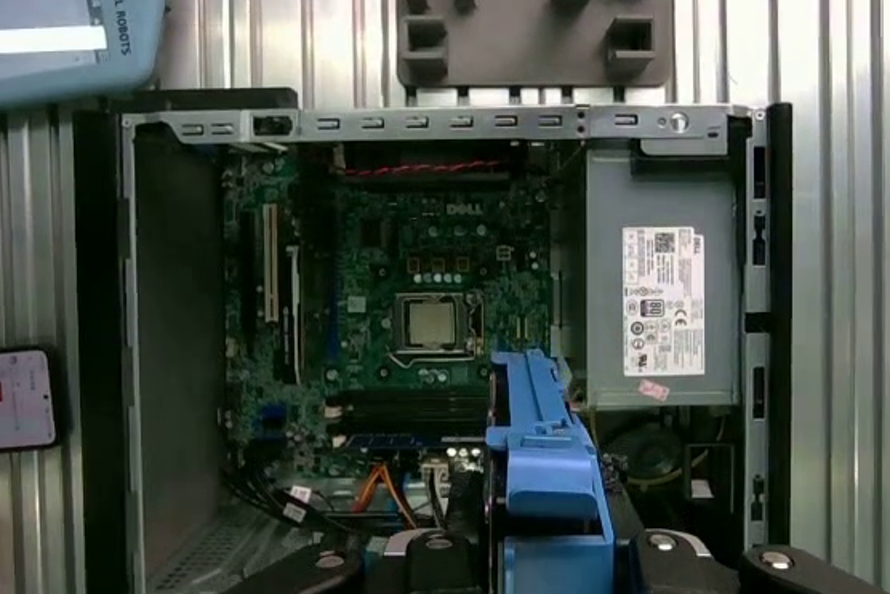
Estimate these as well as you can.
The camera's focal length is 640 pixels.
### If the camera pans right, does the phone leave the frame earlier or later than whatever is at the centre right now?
earlier

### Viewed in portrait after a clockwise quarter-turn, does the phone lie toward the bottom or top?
top

